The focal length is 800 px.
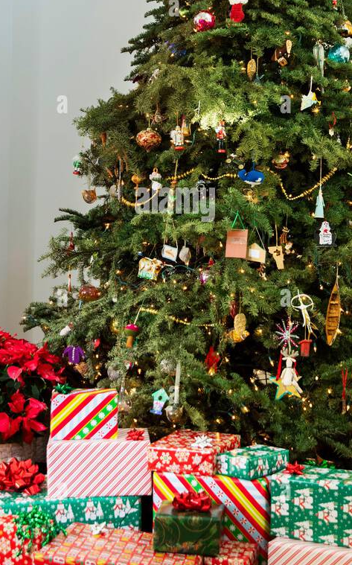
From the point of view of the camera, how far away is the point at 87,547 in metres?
2.51

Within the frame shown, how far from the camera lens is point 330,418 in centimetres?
306

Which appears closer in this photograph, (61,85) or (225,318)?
(225,318)

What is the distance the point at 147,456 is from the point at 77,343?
851 millimetres

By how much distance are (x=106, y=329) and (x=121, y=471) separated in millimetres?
798

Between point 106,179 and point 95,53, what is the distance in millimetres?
2115

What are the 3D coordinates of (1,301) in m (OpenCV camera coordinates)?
(-1.18, 0.12, 5.40)

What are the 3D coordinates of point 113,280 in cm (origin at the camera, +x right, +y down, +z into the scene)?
(-27, -1, 341)

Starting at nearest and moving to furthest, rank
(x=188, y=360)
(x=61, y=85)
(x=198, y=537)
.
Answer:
(x=198, y=537) → (x=188, y=360) → (x=61, y=85)

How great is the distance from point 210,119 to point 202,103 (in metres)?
0.07

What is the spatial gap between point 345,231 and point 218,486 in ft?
3.75

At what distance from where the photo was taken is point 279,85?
314 cm

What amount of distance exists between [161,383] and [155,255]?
0.57 metres

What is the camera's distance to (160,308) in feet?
10.5

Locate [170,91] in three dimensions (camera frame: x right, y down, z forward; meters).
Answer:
(-0.02, -0.78, 3.23)

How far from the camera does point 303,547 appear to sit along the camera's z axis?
2518mm

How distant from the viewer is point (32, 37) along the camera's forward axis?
5.40 metres

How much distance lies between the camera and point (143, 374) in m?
3.31

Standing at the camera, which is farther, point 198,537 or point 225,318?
point 225,318

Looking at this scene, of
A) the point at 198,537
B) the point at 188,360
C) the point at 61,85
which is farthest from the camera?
the point at 61,85

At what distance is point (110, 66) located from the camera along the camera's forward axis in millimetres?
5327

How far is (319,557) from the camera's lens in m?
2.50
